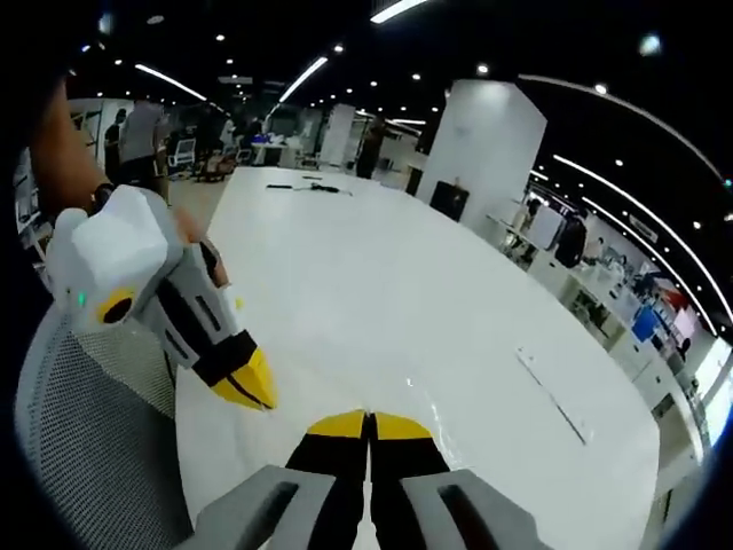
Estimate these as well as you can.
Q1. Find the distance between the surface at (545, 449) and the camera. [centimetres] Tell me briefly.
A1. The depth is 24 centimetres.

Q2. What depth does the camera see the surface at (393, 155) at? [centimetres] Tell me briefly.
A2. About 466 centimetres.

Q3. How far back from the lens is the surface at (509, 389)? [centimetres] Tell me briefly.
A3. Estimated at 34 centimetres.

